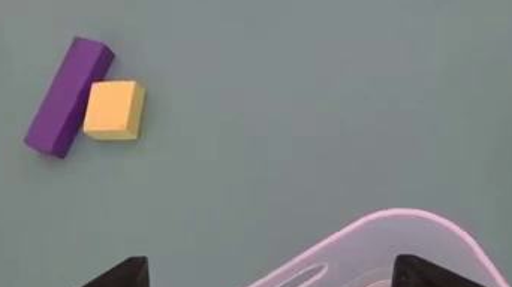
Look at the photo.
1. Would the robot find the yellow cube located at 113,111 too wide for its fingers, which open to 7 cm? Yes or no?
No.
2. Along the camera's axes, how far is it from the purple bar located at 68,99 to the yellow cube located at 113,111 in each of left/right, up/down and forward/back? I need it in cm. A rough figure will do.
Right by 3 cm, down by 1 cm, back by 1 cm.
